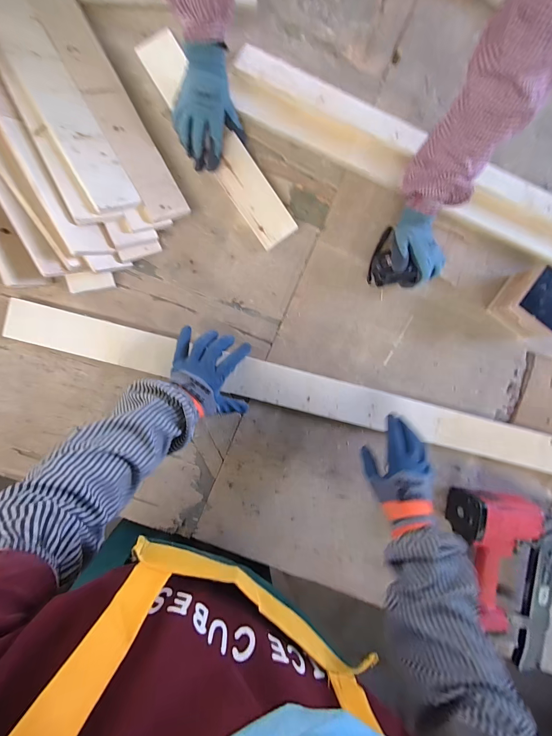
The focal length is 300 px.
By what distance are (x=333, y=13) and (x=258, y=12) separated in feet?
0.478

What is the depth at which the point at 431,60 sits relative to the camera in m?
0.565

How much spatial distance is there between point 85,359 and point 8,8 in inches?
20.42

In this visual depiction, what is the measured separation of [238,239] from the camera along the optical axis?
1.780 feet

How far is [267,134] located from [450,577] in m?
0.741

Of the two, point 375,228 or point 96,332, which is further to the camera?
point 375,228

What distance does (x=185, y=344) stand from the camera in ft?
1.632

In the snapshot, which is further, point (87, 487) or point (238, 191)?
point (238, 191)

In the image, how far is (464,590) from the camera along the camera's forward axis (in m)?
0.392

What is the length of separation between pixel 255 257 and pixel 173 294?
6.55 inches

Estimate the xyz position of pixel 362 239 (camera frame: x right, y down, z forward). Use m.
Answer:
(0.165, -0.248, 0.570)

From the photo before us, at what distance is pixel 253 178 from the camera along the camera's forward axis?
0.519 m

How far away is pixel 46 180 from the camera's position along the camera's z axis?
420mm

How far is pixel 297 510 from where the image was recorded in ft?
1.973

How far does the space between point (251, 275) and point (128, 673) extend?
20.28 inches

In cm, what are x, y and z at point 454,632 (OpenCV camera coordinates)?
(20.3, 30.0, 36.1)

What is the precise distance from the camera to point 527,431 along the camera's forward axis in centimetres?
61.0

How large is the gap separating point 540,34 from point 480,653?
68.5 cm

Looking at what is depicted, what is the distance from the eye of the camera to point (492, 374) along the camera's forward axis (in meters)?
0.617

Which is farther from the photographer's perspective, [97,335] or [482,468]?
[482,468]

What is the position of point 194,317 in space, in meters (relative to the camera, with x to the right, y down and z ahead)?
(-0.153, -0.097, 0.551)

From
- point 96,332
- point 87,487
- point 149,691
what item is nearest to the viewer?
point 149,691

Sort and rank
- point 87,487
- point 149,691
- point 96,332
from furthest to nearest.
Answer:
1. point 96,332
2. point 87,487
3. point 149,691
